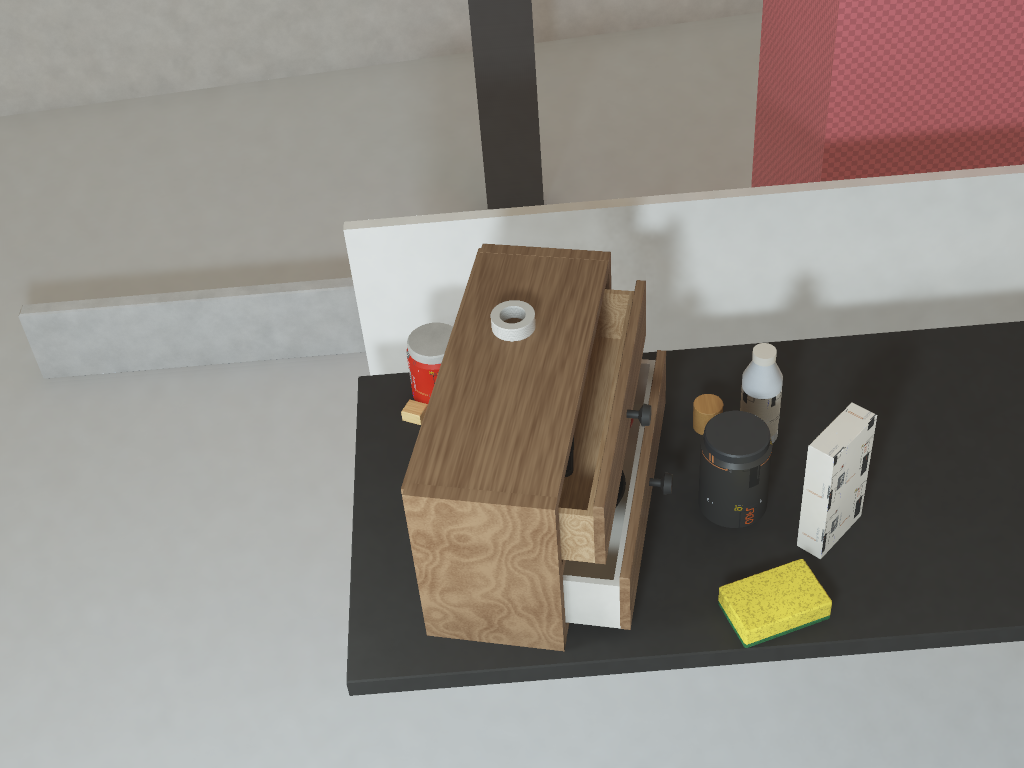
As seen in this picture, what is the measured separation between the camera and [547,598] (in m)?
1.595

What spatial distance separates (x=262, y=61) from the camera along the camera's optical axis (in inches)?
169.95

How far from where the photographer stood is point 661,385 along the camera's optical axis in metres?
1.822

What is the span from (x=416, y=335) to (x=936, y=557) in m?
0.736

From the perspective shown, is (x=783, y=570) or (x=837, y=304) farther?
(x=837, y=304)

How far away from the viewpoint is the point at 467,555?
1.567 meters

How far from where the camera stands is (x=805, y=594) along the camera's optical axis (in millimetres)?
1657

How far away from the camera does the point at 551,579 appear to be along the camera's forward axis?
61.77 inches

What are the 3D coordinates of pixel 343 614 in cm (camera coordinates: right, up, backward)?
(-34.1, -46.7, -285.2)

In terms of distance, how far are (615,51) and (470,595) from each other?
9.957ft

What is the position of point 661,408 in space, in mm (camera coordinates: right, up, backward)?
(197, -32, -1855)

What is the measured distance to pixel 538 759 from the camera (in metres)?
2.583

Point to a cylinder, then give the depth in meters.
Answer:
(705, 410), 1.873 meters

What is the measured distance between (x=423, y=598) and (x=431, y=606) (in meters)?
0.016

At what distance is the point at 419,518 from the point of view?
5.044 feet

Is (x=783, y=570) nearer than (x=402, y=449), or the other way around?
(x=783, y=570)

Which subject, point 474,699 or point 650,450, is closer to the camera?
point 650,450

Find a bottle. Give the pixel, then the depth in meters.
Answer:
[763, 387], 1.802 meters

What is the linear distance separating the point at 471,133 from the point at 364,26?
0.537 metres
